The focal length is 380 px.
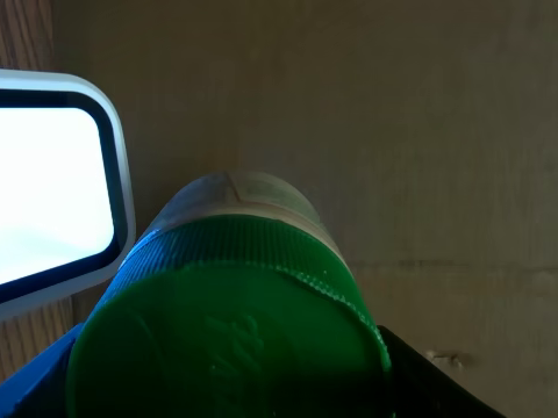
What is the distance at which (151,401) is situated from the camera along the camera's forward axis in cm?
6.9

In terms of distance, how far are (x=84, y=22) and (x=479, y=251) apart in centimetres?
26.4

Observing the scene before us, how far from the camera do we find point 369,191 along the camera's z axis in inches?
7.54

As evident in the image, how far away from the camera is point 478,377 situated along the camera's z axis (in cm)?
18.2

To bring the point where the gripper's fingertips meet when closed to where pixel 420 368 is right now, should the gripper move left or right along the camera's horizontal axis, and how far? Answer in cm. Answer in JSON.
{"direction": "right", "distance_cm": 3.6}

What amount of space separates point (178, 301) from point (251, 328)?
0.046 feet

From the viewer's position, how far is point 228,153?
21.1 cm

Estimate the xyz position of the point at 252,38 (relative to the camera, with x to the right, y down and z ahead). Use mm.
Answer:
(-15, -94, 207)

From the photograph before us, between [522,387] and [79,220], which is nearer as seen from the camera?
[79,220]

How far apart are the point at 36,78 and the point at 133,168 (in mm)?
99

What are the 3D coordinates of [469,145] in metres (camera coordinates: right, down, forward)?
(0.086, -0.029, 0.181)

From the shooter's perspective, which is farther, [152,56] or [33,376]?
[152,56]

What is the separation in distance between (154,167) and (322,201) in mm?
104

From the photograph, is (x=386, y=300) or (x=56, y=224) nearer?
(x=56, y=224)

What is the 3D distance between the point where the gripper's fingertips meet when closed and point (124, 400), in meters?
0.033

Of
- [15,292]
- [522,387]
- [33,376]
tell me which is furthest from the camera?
[522,387]

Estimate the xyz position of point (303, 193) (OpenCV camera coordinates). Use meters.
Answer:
(0.013, -0.008, 0.201)

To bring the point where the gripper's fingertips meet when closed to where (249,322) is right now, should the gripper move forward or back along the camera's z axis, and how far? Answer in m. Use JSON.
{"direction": "back", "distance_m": 0.027}

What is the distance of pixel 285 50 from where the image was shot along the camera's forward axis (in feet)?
0.662

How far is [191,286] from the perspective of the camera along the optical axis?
0.065 m

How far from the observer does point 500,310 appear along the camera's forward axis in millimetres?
179

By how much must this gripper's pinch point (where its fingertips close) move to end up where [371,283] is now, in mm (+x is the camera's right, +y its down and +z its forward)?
(55, 3, 97)

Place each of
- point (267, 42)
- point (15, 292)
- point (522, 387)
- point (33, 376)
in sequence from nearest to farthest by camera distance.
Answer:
point (33, 376) → point (15, 292) → point (522, 387) → point (267, 42)

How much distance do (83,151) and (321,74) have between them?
4.82 inches

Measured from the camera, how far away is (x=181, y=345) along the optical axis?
0.219 feet

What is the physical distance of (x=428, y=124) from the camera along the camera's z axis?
0.607 ft

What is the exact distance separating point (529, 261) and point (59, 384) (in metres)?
0.186
